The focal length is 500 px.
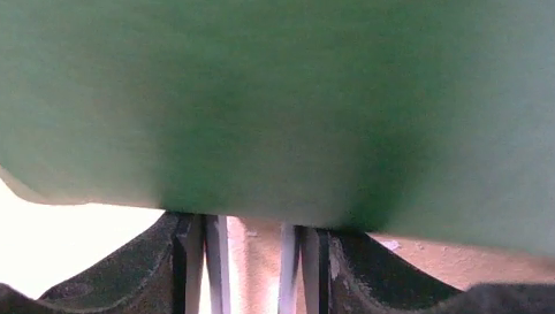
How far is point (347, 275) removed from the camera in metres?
0.083

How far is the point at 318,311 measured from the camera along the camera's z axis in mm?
102

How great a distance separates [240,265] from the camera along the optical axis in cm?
15.0

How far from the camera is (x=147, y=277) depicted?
0.079 meters

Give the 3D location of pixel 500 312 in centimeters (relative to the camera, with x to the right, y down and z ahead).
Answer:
(1.5, 1.1, 3.4)

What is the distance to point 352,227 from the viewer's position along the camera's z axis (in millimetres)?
112

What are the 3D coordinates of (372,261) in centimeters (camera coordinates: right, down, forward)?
(1.7, 1.9, 9.0)

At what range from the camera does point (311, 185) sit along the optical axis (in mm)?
107

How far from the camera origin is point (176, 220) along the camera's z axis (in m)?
0.111

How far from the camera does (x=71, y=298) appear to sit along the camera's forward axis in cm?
6.9

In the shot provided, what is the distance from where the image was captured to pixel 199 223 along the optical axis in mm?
120
